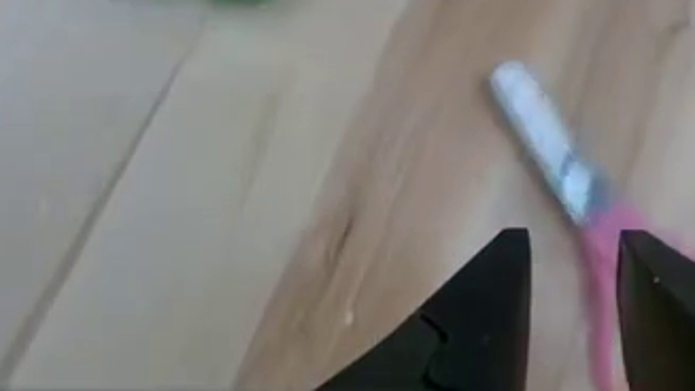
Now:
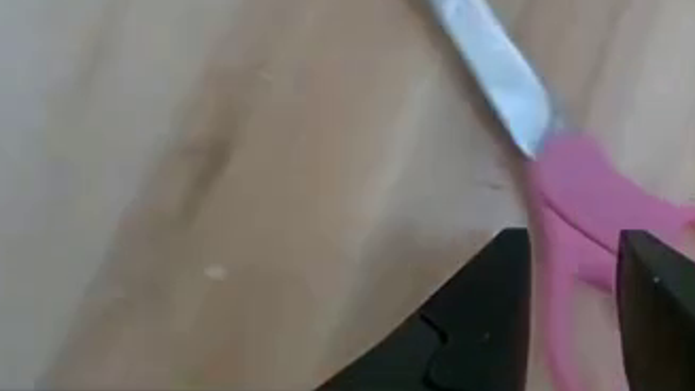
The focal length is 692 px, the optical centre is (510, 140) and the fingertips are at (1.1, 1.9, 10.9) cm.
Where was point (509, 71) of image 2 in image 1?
[566, 156]
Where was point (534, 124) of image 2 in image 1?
[586, 197]
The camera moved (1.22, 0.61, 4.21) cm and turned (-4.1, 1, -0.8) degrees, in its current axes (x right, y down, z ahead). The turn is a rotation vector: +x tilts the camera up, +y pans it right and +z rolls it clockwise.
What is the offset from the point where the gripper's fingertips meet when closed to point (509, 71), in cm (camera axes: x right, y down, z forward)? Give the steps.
Same point in image 1: (566, 156)
Lens distortion: small
Without the rotation = (566, 156) rotated by (4.1, -1, 0.8) degrees = (554, 107)
Parallax in x = 554 - 509 = 45 px
Pixels from centre = 554 - 510 = 44 px
Depth = (focal length · move right - pixels from centre · move ahead) / parallax = (692 · 1.22 - 44 · 4.21) / 45 = (844.24 - 185.24) / 45 = 659 / 45 = 14.6 cm
Right of the camera = (x - centre x) · depth / focal length = (509 - 510) · 14.6 / 692 = 0.0 cm
Down from the camera = (y - centre y) · depth / focal length = (71 - 140) · 14.6 / 692 = -1.5 cm
Offset = (right, down, depth) - fingertips = (0.0, -1.5, 14.6) - (1.1, 1.9, 10.9) = (-1.1, -3.4, 3.7) cm
Is that point where the fingertips would close? no
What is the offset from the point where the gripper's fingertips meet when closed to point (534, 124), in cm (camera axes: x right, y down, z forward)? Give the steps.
Same point in image 1: (586, 197)
Lens distortion: small
Without the rotation = (586, 197) rotated by (4.1, -1, 0.8) degrees = (573, 148)
Parallax in x = 573 - 534 = 39 px
Pixels from centre = 573 - 510 = 63 px
Depth = (focal length · move right - pixels from centre · move ahead) / parallax = (692 · 1.22 - 63 · 4.21) / 39 = (844.24 - 265.23) / 39 = 579.01 / 39 = 14.8 cm
Right of the camera = (x - centre x) · depth / focal length = (534 - 510) · 14.8 / 692 = 0.5 cm
Down from the camera = (y - centre y) · depth / focal length = (124 - 140) · 14.8 / 692 = -0.3 cm
Offset = (right, down, depth) - fingertips = (0.5, -0.3, 14.8) - (1.1, 1.9, 10.9) = (-0.6, -2.2, 3.9) cm
Is that point where the fingertips would close? no
